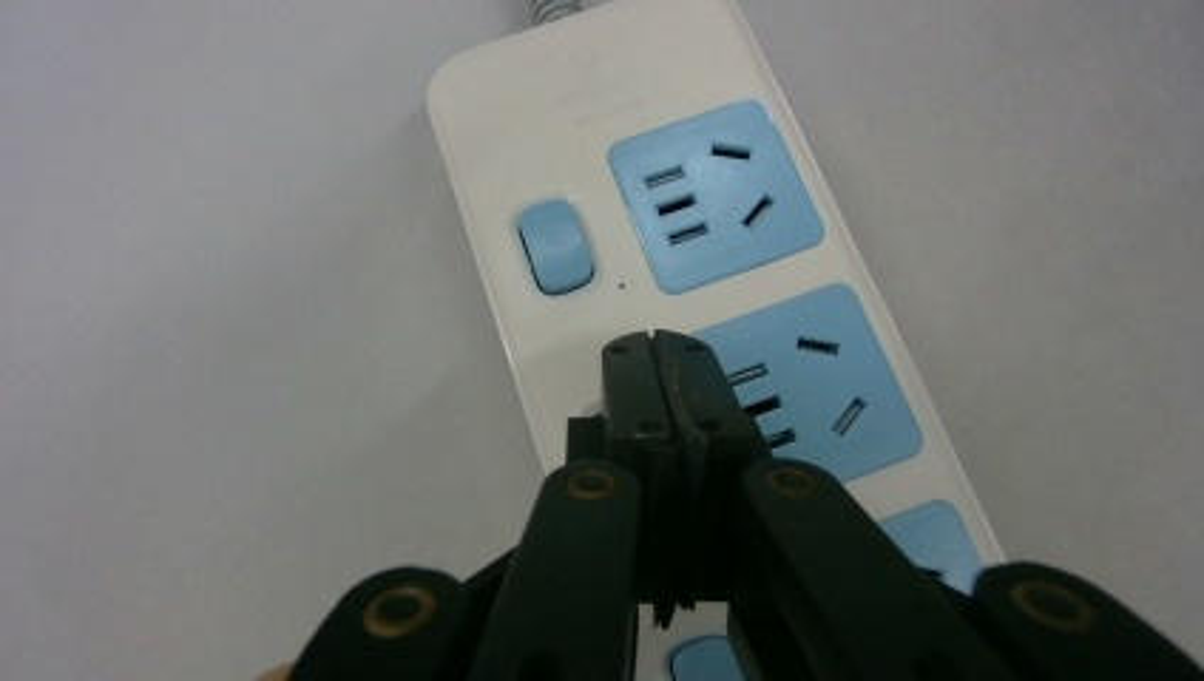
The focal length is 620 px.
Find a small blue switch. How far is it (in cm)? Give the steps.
Location: (557, 256)
Edge pixels: (541, 202), (571, 291)
Size in pixels = sqrt((571 - 541)^2 + (291 - 202)^2) = 94 px
Actual size ≈ 1.9 cm
Depth = focal length * actual size / size in pixels = 620 * 1.9 / 94 = 12.5 cm
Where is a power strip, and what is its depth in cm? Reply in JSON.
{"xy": [648, 211], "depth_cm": 12.3}
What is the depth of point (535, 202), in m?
0.125
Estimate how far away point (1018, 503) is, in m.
0.135
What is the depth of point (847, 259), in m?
0.119
